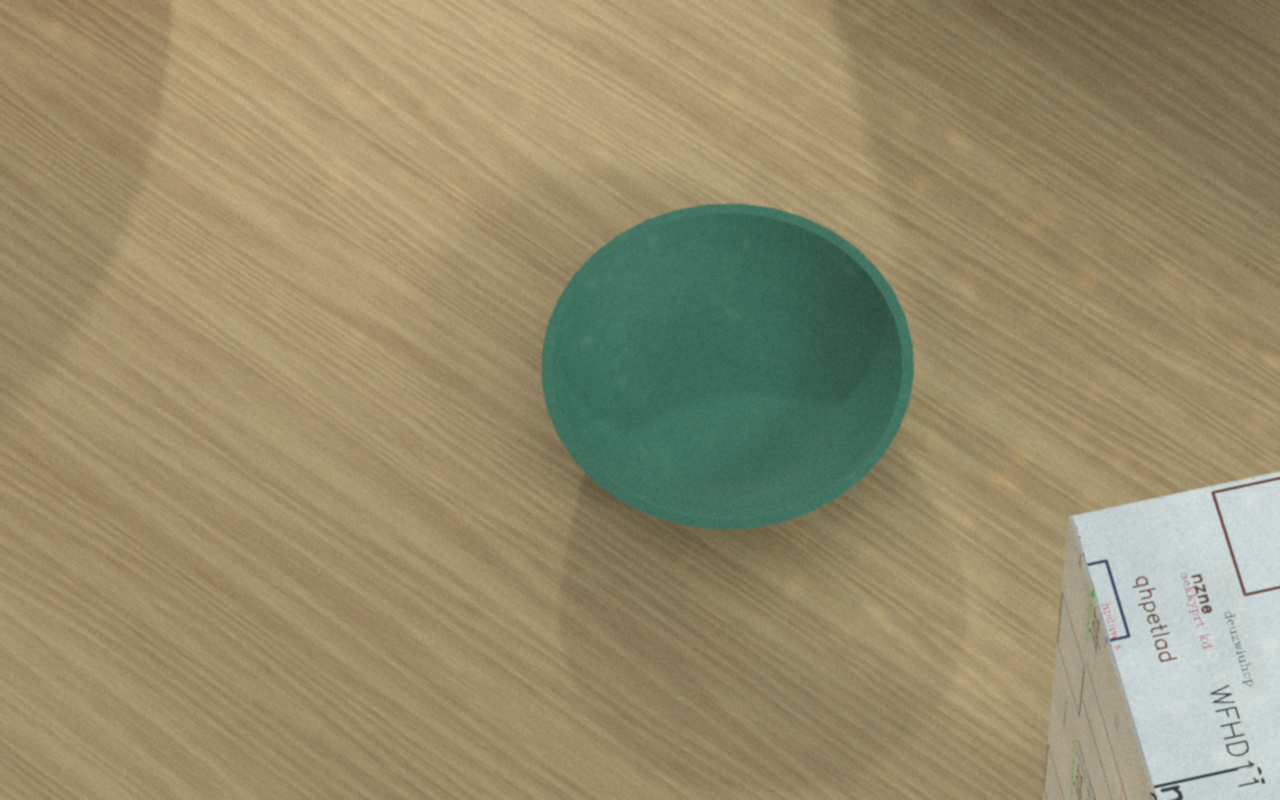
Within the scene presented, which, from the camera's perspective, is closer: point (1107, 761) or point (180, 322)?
point (1107, 761)

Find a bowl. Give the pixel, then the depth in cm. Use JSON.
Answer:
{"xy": [727, 366], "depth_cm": 138.1}

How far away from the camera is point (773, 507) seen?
1352 mm

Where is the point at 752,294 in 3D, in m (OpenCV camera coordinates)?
(0.030, -0.028, 1.390)

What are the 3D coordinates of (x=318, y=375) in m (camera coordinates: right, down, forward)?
(-0.084, -0.006, 1.388)

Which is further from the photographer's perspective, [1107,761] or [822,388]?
[822,388]

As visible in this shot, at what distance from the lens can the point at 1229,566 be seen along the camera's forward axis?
110.9cm

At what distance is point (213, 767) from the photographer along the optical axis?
1335mm

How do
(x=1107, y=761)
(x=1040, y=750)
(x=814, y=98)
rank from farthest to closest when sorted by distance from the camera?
(x=814, y=98), (x=1040, y=750), (x=1107, y=761)

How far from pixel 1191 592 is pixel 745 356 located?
0.966 feet

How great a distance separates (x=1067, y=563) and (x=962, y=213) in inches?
11.33

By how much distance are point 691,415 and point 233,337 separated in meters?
0.124

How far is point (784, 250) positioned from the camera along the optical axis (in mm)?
1386

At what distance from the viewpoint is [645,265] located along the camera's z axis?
1.386 meters

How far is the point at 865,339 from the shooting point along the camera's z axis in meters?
1.376

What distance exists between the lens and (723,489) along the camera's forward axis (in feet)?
4.472

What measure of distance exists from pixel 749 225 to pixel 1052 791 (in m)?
0.222

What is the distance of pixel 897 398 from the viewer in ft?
4.452
